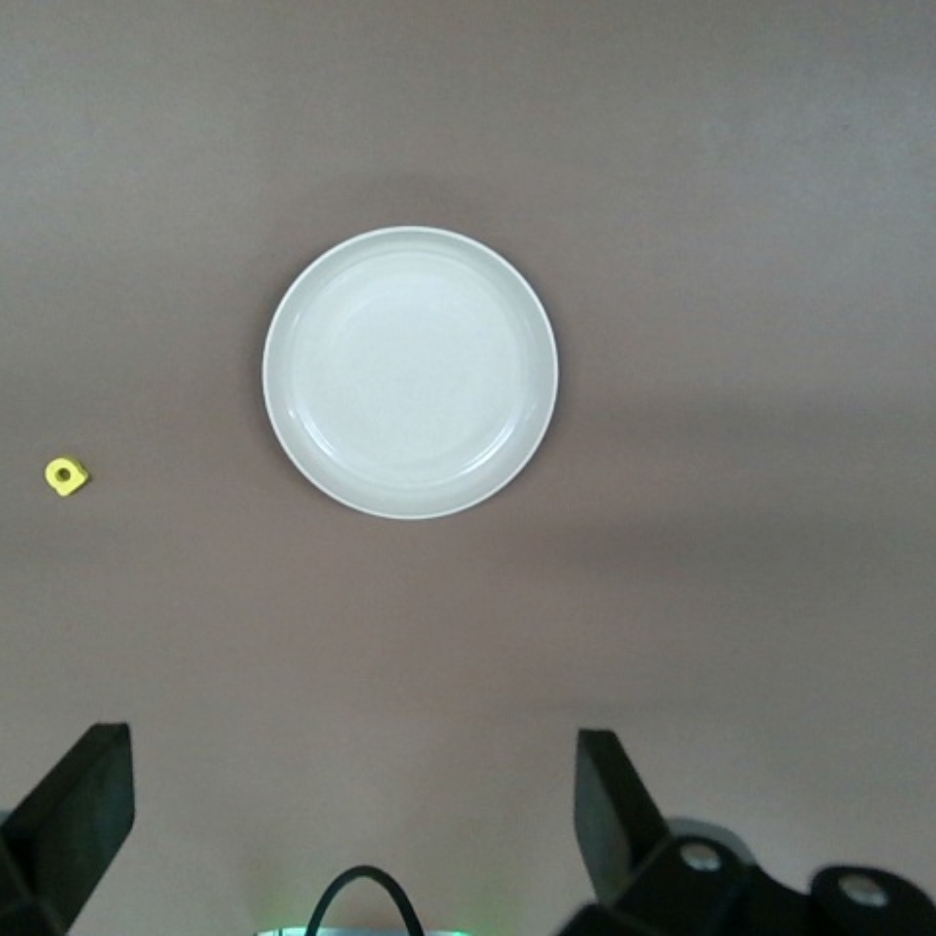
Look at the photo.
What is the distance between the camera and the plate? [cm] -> 52.1 cm.
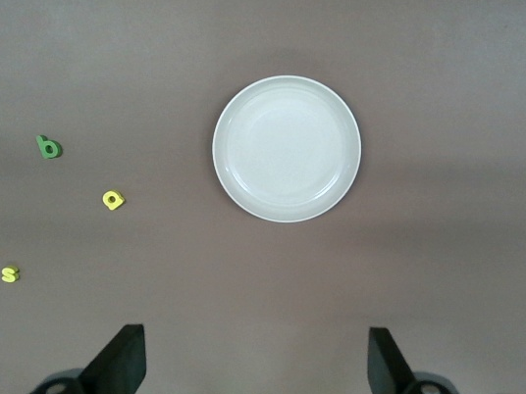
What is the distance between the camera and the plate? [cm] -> 52.2 cm.
